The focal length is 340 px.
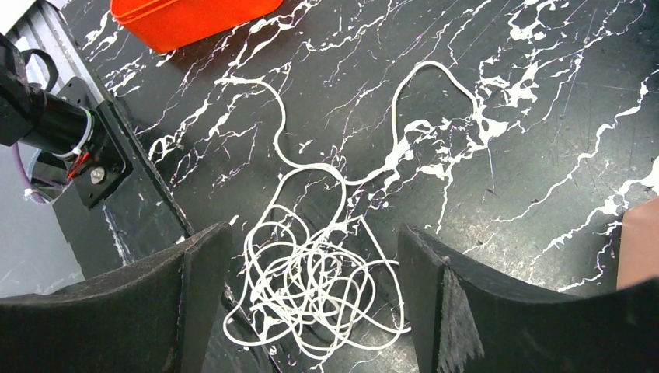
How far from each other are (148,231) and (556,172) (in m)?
0.361

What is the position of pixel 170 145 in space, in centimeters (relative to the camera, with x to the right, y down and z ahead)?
(-17.1, -4.7, 35.9)

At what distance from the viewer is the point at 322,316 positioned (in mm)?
254

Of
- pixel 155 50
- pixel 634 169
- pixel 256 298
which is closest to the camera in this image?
pixel 634 169

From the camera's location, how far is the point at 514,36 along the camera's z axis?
26.2 cm

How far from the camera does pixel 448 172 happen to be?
0.251 meters

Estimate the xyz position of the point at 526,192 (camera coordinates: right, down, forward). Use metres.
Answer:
(0.135, 0.002, 0.229)

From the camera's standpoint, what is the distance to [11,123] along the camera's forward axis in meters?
0.324

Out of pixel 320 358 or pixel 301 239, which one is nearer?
pixel 320 358

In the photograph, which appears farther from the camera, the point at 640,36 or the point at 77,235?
the point at 77,235

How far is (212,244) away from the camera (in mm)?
124

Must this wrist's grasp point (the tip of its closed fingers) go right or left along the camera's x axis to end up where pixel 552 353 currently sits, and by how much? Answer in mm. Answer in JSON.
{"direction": "right", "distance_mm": 43}

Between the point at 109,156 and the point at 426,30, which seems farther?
the point at 109,156

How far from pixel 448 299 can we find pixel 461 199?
16.9 cm

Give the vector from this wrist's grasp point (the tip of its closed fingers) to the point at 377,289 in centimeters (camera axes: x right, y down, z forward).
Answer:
(4.2, 5.5, 9.7)

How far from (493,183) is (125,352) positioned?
0.234 m

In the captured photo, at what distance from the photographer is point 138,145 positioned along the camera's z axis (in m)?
0.383

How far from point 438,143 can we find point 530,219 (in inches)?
3.27

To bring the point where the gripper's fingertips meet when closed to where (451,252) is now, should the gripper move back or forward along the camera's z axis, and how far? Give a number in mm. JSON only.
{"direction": "back", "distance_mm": 44}

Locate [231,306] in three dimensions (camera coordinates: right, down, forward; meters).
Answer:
(-0.083, 0.098, 0.284)

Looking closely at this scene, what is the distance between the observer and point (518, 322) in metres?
0.056

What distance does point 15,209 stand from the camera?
1.398 ft

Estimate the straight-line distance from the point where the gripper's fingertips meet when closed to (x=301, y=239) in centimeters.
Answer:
13.1

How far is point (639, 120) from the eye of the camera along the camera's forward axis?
0.715 ft

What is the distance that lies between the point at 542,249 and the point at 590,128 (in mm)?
90

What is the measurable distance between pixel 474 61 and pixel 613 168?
12.4cm

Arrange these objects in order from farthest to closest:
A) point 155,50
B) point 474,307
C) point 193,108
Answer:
point 155,50 > point 193,108 > point 474,307
